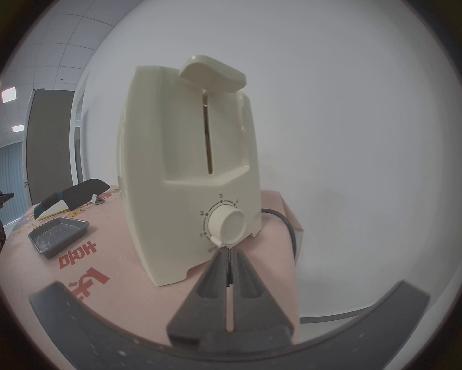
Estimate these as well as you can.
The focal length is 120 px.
the round dial width estimate (cm):
3
the round dial z-depth (cm):
9
